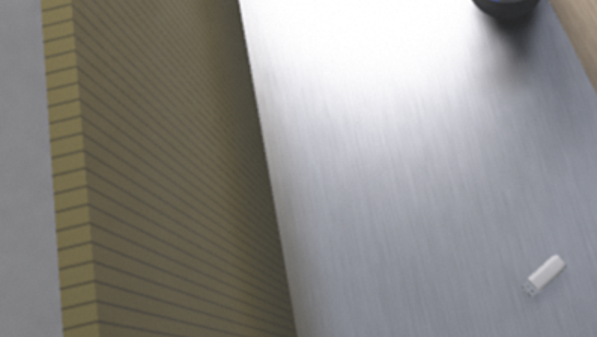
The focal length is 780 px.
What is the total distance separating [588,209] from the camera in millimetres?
774

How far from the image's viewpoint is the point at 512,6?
2.679 feet

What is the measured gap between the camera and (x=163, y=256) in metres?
0.572

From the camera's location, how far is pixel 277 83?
881 mm

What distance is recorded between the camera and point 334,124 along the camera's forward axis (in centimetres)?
85.4
